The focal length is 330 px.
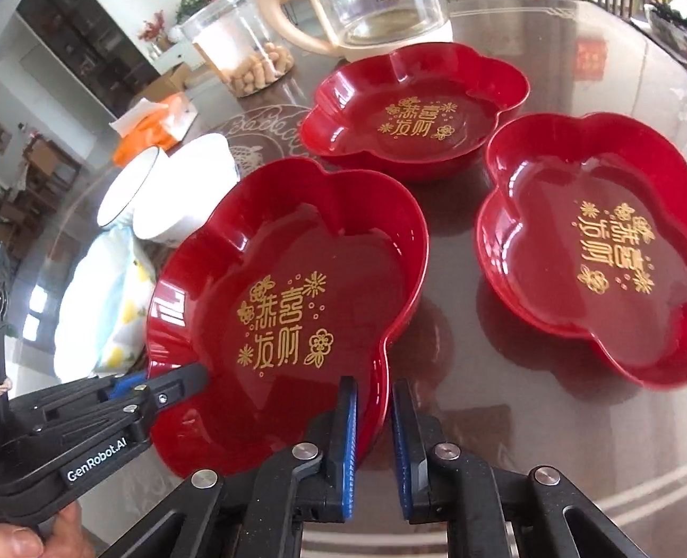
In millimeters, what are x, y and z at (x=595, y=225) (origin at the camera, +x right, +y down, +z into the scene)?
(147, -35, 150)

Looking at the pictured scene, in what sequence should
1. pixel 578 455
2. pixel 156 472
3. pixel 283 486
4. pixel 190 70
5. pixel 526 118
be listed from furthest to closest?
pixel 190 70 > pixel 156 472 > pixel 526 118 > pixel 578 455 > pixel 283 486

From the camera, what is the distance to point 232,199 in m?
0.193

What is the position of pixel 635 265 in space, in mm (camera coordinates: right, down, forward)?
(165, -12, 131)

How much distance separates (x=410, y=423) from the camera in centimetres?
8.4

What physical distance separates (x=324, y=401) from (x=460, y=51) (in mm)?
286

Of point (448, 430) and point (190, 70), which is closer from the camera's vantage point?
point (448, 430)

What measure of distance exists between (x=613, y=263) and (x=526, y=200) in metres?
0.065

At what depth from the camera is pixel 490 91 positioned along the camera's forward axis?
0.212m

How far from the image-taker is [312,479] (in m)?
0.068

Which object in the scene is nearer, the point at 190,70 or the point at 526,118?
the point at 526,118

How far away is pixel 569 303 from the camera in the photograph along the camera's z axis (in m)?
0.141

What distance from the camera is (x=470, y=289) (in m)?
0.171

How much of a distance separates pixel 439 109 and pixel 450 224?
116 mm

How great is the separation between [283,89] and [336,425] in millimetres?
406

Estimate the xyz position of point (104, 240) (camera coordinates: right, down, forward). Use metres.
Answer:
(-0.261, -0.046, 0.286)

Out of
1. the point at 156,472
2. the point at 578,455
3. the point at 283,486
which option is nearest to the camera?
the point at 283,486

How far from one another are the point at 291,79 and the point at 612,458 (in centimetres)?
48.7

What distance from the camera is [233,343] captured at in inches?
7.19

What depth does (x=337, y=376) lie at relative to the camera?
143mm

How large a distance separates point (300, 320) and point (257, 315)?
1.23 inches

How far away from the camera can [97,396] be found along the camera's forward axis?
14.5cm

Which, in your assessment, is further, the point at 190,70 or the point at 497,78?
the point at 190,70
